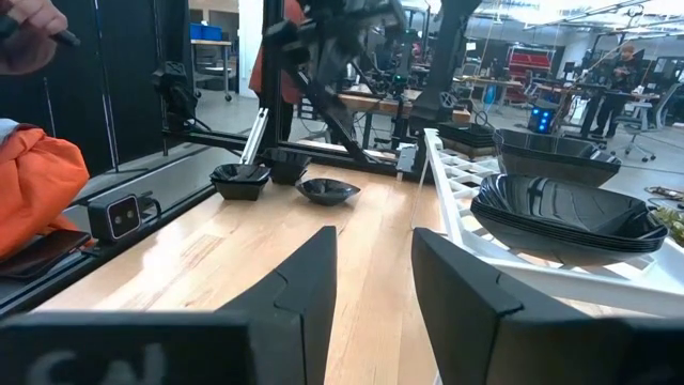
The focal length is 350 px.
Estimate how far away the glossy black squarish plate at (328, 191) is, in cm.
58.9
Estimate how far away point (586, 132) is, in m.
4.134
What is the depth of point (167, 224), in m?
0.481
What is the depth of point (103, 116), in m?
2.340
